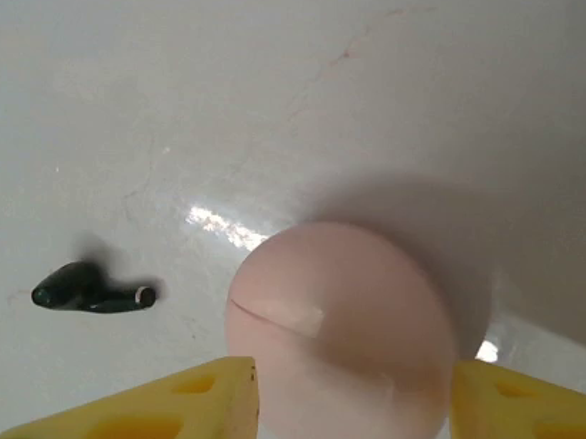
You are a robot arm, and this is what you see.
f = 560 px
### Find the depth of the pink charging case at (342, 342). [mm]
99 millimetres.

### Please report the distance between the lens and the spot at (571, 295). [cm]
9.6 centimetres.

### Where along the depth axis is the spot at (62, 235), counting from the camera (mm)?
168 millimetres.

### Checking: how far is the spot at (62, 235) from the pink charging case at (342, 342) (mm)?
103 millimetres.

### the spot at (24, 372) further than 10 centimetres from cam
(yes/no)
Yes.

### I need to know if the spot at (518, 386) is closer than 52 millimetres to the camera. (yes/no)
No.

